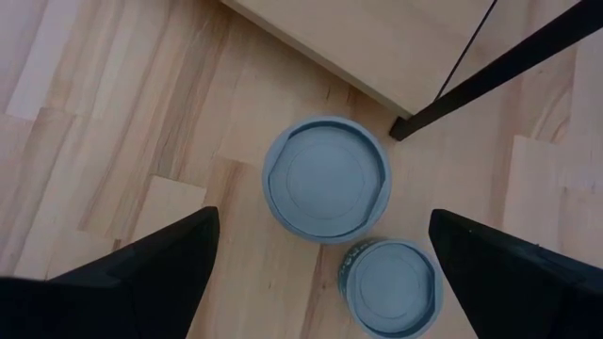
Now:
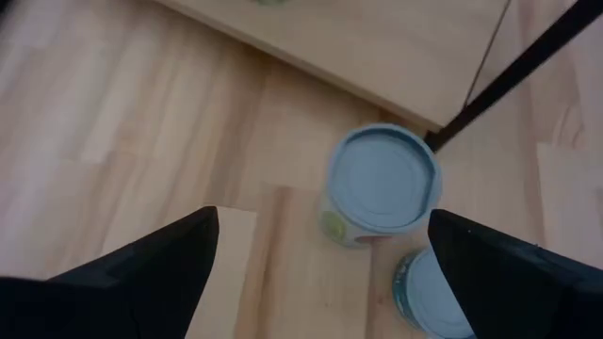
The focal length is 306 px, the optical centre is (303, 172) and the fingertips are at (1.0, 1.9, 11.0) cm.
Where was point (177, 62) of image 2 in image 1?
[121, 3]
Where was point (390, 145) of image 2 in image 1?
[342, 140]
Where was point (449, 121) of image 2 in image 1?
[420, 110]
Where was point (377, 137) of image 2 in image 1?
[328, 131]
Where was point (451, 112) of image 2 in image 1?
[424, 102]
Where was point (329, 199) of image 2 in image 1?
[269, 192]
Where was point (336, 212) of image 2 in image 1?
[274, 208]
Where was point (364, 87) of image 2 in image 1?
[331, 60]
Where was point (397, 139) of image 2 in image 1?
[350, 135]
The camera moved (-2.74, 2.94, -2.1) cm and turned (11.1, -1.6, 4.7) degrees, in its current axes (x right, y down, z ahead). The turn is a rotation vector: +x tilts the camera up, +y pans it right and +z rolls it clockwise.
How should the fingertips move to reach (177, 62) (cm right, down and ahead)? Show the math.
Same point in image 1: (121, 3)
Lens distortion: small
With the camera's turn undone = (121, 3) rotated by (-11.1, 1.6, -4.7) degrees = (136, 89)
Disparity in x = 136 - 177 = -41 px
Pixels from centre = 136 - 303 = -167 px
Depth = (focal length * move right - pixels from centre * move ahead) / disparity = (306 * (-2.74) - (-167) * (-2.1)) / (-41) = (-838.44 - 350.7) / (-41) = -1189.14 / (-41) = 29.0 cm
Right of the camera ≈ -12.1 cm
Down from the camera ≈ -10.5 cm
From the fingertips = (right, down, depth) - fingertips = (-12.1, -10.5, 29.0) - (1.0, 1.9, 11.0) = (-13.1, -12.4, 18.0) cm
Between the fingers? no
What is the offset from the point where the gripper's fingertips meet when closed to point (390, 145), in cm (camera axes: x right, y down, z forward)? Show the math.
Same point in image 1: (342, 140)
Lens distortion: small
With the camera's turn undone = (342, 140) rotated by (-11.1, 1.6, -4.7) degrees = (350, 196)
Disparity in y = 196 - 145 = 51 px
Pixels from centre = 196 - 172 = 24 px
Depth = (focal length * move down - pixels from centre * move ahead) / disparity = (306 * 2.94 - 24 * (-2.1)) / 51 = (899.64 - (-50.4)) / 51 = 950.04 / 51 = 18.6 cm
Right of the camera = (x - centre x) * depth / focal length = (390 - 303) * 18.6 / 306 = 5.3 cm
Down from the camera = (y - centre y) * depth / focal length = (145 - 172) * 18.6 / 306 = -1.6 cm
From the fingertips = (right, down, depth) - fingertips = (5.3, -1.6, 18.6) - (1.0, 1.9, 11.0) = (4.3, -3.5, 7.6) cm
Between the fingers? no
